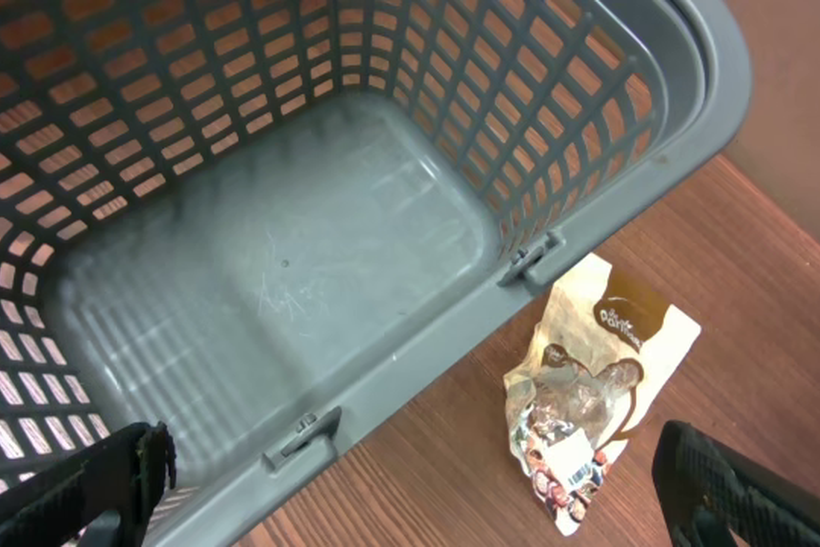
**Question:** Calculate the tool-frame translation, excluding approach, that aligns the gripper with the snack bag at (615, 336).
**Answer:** 183 mm right; 168 mm down

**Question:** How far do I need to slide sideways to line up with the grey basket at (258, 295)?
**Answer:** 129 mm left

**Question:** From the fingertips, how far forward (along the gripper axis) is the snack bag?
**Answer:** Roughly 296 mm

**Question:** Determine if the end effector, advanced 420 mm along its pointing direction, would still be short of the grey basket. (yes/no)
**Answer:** No

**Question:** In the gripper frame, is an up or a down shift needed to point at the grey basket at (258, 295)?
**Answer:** Down

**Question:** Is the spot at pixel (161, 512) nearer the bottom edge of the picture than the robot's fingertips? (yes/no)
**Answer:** Yes

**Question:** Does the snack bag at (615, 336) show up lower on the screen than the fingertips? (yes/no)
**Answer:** No

